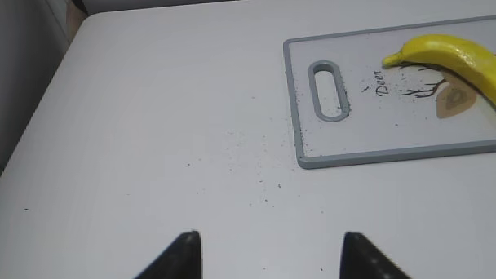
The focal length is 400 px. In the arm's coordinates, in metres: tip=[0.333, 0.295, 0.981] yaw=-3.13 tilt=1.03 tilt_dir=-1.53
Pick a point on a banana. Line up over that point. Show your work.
Banana: pixel (458, 54)
Where the gripper would land: below the picture
Error right in the picture ≈ 0.211 m
Error up in the picture ≈ 0.336 m
Picture right, in the arm's axes = (cos(yaw), sin(yaw)) = (cos(-3.13), sin(-3.13)) = (-1.000, -0.012)
Picture up, in the arm's axes = (-sin(yaw), cos(yaw)) = (0.012, -1.000)
Move = error right · picture right + error up · picture up = 0.211 · (-1.000, -0.012) + 0.336 · (0.012, -1.000) = (-0.207, -0.339) m
Goal = tip + move = (0.333, 0.295) + (-0.207, -0.339) = (0.126, -0.044) m
Length of the move = √((-0.207)² + (-0.339)²) = 0.397 m
Lined up before moving (within 0.02 m)? 0.397 ≥ 0.02, so no
